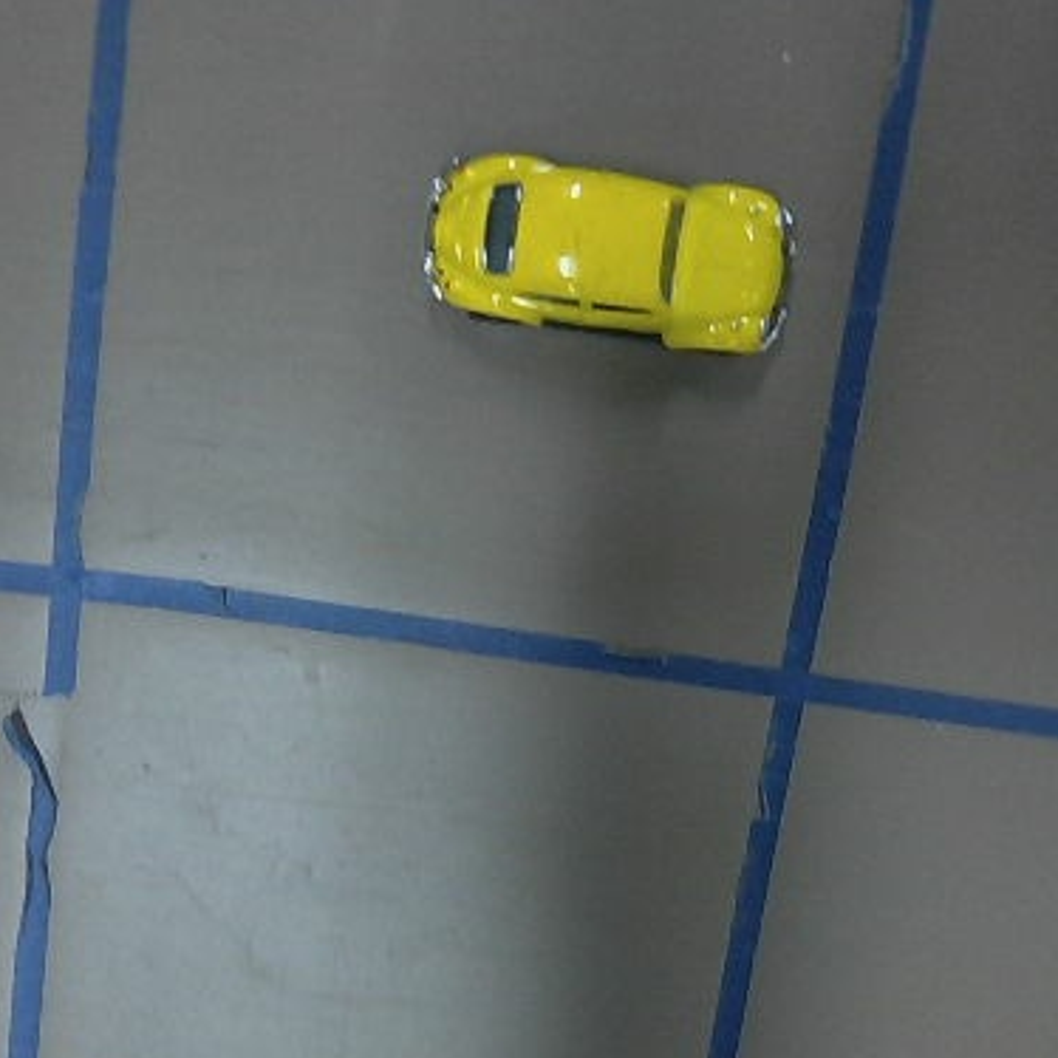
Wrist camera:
**Question:** open gripper how much for the car?
**Answer:** In reality, the car is 4.4 cm wide.

**Question:** What is the maximum extent of the car?
**Answer:** The physical length of the car comes to roughly 10.9 cm.

